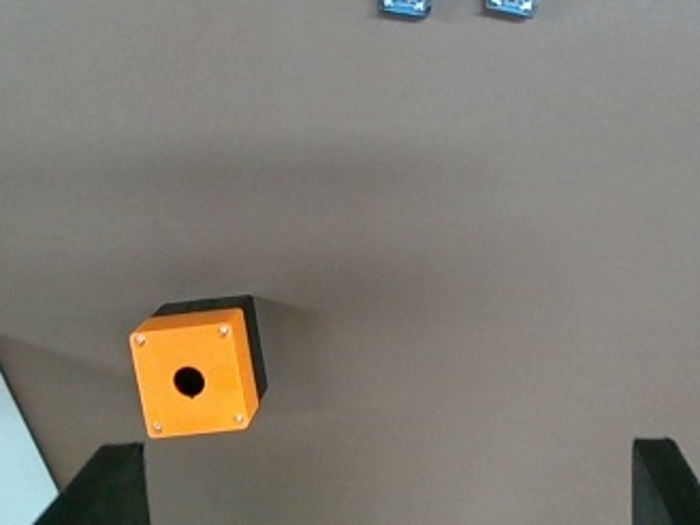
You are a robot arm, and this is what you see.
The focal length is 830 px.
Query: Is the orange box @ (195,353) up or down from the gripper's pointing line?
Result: down
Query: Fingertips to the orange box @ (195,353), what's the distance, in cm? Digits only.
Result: 43.8
